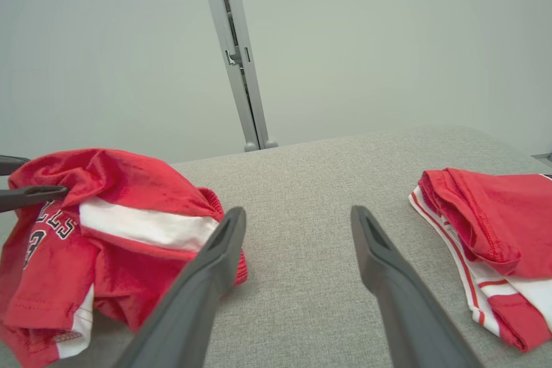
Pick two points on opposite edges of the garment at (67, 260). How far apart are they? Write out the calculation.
Physical size ≈ 18.3 cm
Edge pixels: (4, 342), (148, 156)
Size in the image = √((148 − 4)² + (342 − 156)²) = 235 px
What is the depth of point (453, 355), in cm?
5.7
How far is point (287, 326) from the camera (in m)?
0.21
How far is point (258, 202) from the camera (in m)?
0.34
